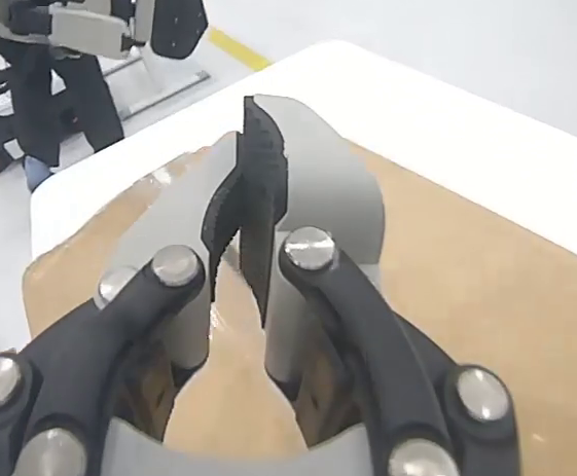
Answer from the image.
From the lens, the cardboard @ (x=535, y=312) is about 21.6 centimetres away.
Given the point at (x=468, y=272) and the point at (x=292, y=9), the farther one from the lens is the point at (x=292, y=9).
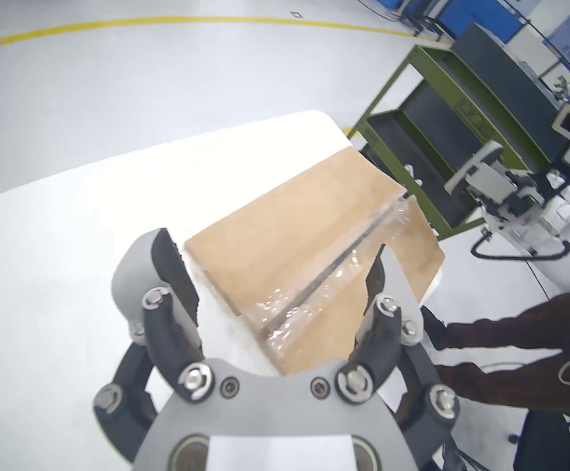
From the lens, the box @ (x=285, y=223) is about 26.0 centimetres away.
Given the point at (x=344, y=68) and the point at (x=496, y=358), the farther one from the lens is the point at (x=344, y=68).
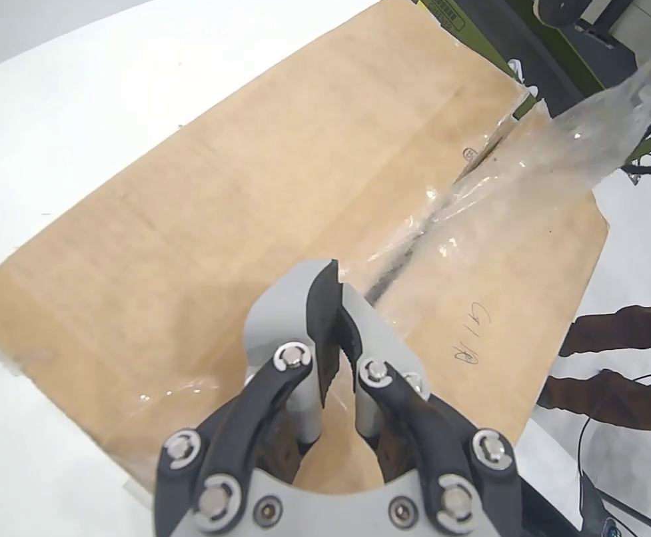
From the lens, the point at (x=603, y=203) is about 148.9 centimetres away.
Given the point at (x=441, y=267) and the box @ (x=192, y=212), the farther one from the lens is the point at (x=441, y=267).
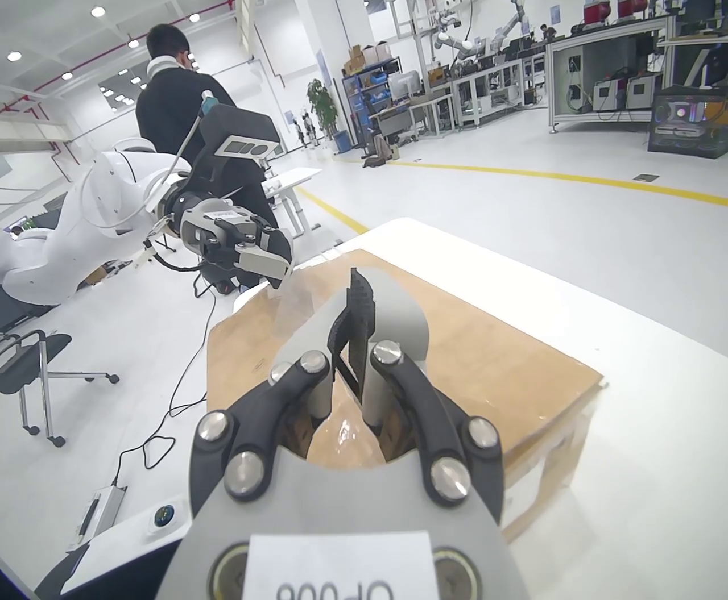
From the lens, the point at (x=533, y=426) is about 13.4 centimetres away.
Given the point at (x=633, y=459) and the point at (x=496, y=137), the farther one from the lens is the point at (x=496, y=137).
